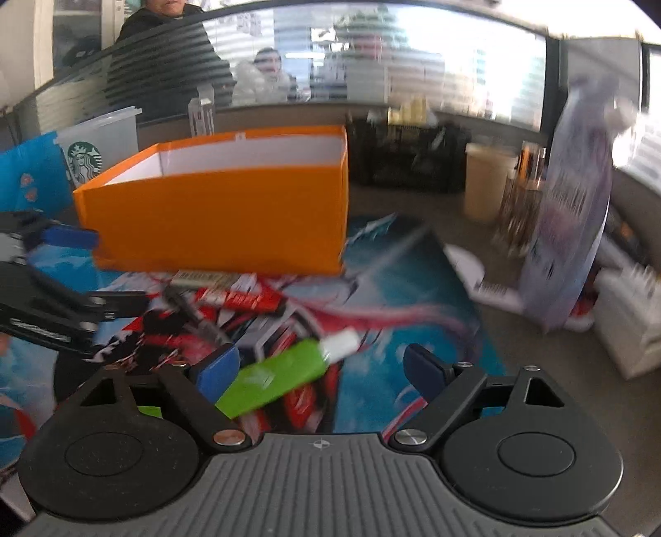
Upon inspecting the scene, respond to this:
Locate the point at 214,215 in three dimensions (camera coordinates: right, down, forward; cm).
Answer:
(-8.8, -5.0, 24.7)

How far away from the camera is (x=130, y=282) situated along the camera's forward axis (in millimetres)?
281

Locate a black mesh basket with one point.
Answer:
(409, 157)

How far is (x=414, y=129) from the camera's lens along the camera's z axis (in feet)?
1.525

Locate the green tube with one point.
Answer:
[281, 376]

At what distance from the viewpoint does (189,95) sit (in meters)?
0.513

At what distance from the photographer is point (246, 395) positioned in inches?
6.53

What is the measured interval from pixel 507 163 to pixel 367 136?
21.5cm

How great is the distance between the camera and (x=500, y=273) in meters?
0.278

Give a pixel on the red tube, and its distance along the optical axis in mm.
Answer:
[244, 299], 250 mm

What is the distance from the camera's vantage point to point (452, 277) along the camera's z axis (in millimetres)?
273

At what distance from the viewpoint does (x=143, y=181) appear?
232 millimetres

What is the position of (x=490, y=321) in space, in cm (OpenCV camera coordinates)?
(14.2, 3.9, 22.4)

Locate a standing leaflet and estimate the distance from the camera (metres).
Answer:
[574, 215], 0.163 metres

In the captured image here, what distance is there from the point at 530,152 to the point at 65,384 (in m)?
0.485

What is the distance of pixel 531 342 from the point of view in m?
0.201

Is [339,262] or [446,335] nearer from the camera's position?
[446,335]

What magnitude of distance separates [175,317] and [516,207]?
36.3 cm

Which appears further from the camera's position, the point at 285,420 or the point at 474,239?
the point at 474,239

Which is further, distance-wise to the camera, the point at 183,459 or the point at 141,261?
the point at 141,261

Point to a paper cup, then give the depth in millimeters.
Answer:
(488, 186), 349 millimeters

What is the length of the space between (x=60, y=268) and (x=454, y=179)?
0.602 meters
